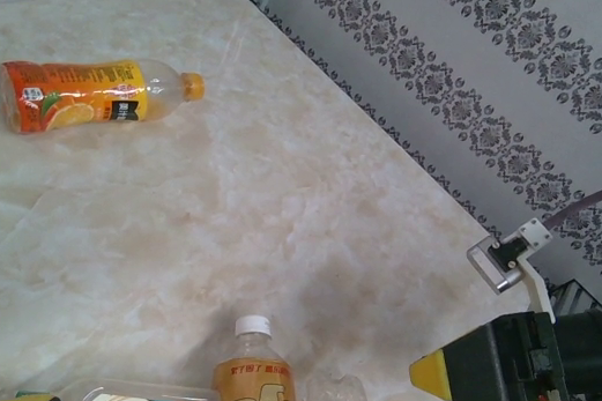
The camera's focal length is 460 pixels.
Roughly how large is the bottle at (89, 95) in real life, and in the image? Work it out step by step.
Real size ≈ 20.5 cm
Edge pixels: (3, 97), (204, 93)
Apparent size = √((204 - 3)² + (97 - 93)²) = 201 px
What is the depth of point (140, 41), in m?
0.581
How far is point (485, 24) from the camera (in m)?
0.624
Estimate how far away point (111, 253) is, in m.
0.413
